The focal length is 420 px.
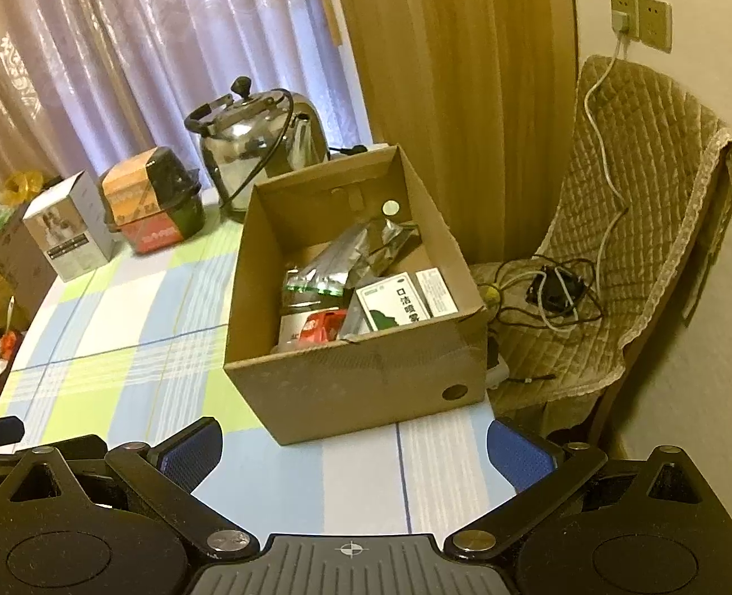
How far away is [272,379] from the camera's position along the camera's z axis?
32.6 cm

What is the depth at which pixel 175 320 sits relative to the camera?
1.905 feet

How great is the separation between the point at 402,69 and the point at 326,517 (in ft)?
2.58

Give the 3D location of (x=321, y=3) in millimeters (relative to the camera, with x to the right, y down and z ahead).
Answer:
(-154, -1089, 1264)

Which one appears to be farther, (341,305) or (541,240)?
(541,240)

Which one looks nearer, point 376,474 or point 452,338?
point 452,338

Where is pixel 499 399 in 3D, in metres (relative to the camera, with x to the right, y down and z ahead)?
(0.254, 0.191, 0.753)

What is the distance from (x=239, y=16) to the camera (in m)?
1.27

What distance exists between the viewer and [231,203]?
69.5 cm

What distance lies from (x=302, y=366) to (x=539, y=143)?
850 mm

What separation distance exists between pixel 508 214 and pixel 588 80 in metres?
0.43

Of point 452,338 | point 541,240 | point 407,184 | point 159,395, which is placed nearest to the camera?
point 452,338

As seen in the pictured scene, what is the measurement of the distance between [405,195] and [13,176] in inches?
78.33

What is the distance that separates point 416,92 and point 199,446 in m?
0.85

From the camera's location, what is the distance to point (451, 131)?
2.819 feet

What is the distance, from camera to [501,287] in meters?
0.93

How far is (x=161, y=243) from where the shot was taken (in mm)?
725

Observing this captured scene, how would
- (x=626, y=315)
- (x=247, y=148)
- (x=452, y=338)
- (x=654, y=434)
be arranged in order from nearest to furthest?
(x=452, y=338), (x=247, y=148), (x=626, y=315), (x=654, y=434)

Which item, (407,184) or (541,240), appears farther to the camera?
(541,240)

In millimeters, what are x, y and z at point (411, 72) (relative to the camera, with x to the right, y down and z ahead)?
(95, -458, 763)

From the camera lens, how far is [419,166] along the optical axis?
91.1 cm

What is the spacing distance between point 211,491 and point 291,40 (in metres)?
1.54

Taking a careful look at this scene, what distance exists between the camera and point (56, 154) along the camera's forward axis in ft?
4.71
